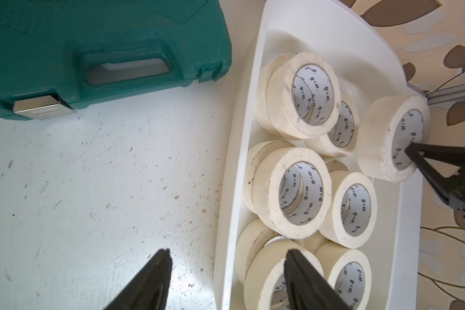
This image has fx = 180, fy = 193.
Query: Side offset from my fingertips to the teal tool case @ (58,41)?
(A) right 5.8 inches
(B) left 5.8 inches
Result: (B)
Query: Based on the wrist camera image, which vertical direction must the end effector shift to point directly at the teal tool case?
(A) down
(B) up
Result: (B)
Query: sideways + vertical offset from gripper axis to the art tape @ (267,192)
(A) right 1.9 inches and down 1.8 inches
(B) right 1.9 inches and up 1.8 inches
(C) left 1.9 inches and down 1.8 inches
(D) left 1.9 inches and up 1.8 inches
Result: (A)
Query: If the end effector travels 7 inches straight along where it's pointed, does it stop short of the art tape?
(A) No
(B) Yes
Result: (A)
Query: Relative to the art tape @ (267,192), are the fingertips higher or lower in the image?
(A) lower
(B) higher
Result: (A)
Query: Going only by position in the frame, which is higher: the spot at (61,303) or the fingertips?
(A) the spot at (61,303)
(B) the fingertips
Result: (B)
